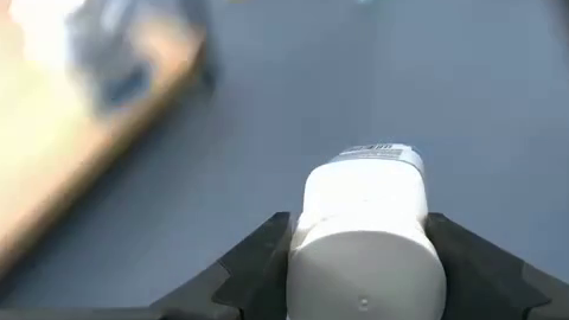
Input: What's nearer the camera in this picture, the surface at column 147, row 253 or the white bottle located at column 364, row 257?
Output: The white bottle located at column 364, row 257
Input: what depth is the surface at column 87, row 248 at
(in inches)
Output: 11.1 inches
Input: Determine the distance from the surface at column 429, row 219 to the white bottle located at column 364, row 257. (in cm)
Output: 2.3 centimeters
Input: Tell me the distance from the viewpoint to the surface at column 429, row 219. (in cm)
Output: 9.8 centimeters
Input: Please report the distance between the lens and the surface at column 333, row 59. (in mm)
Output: 364 millimeters
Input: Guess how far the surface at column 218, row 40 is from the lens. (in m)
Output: 0.380 meters
